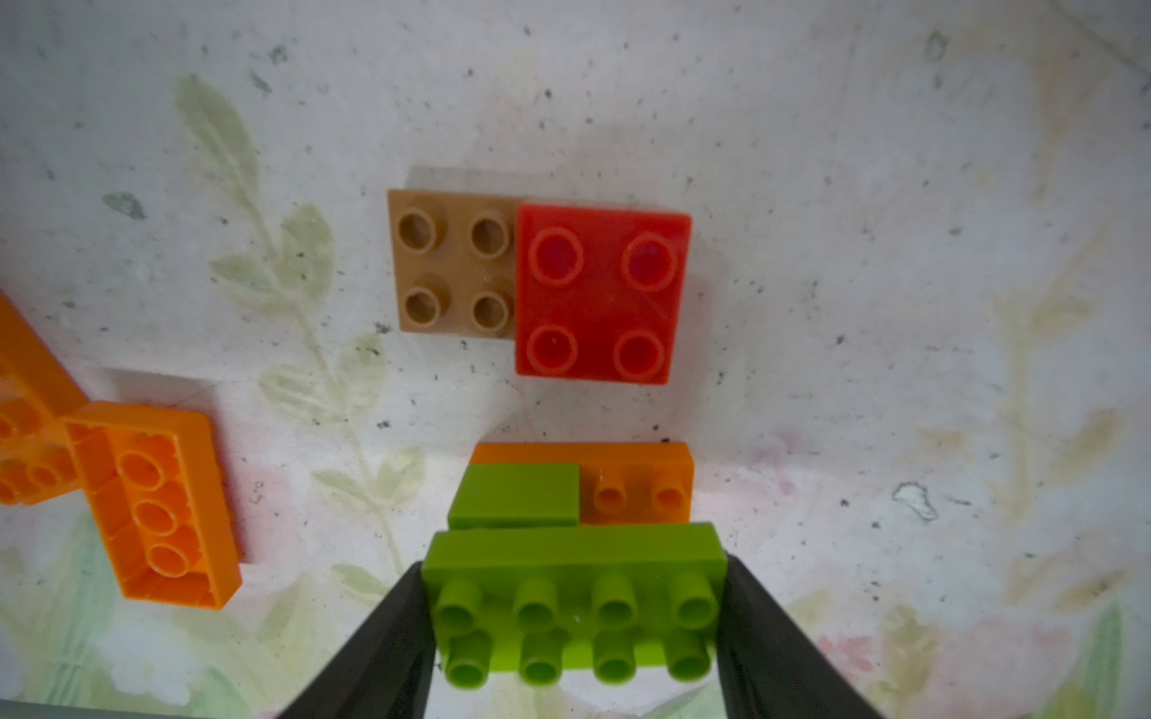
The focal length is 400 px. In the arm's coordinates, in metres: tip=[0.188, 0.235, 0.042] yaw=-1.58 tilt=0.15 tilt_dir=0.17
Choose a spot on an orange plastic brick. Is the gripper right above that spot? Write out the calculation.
Orange plastic brick: pixel (636, 492)
Going straight down, the gripper lands at: (572, 581)
Offset right in the image ≈ 0.017 m
Offset up in the image ≈ 0.007 m
Image right, in the arm's axes = (cos(yaw), sin(yaw)) = (cos(-1.58), sin(-1.58)) = (-0.009, -1.000)
Image up, in the arm's axes = (-sin(yaw), cos(yaw)) = (1.000, -0.009)
Move = offset right × image right + offset up × image up = 0.017 × (-0.009, -1.000) + 0.007 × (1.000, -0.009) = (0.007, -0.017) m
Target = tip + move = (0.188, 0.235) + (0.007, -0.017) = (0.195, 0.218) m
Distance to move = √(0.007² + (-0.017)²) = 0.018 m
Lined up (within 0.02 m)? 0.018 < 0.02, so yes
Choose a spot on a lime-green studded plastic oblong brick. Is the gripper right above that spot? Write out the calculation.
Lime-green studded plastic oblong brick: pixel (573, 552)
Going straight down, the gripper lands at: (572, 581)
Offset right in the image ≈ 0.000 m
Offset up in the image ≈ 0.013 m
Image right, in the arm's axes = (cos(yaw), sin(yaw)) = (cos(-1.58), sin(-1.58)) = (-0.009, -1.000)
Image up, in the arm's axes = (-sin(yaw), cos(yaw)) = (1.000, -0.009)
Move = offset right × image right + offset up × image up = 0.000 × (-0.009, -1.000) + 0.013 × (1.000, -0.009) = (0.013, 0.000) m
Target = tip + move = (0.188, 0.235) + (0.013, 0.000) = (0.201, 0.235) m
Distance to move = √(0.013² + 0.000²) = 0.013 m
Lined up (within 0.02 m)? 0.013 < 0.02, so yes
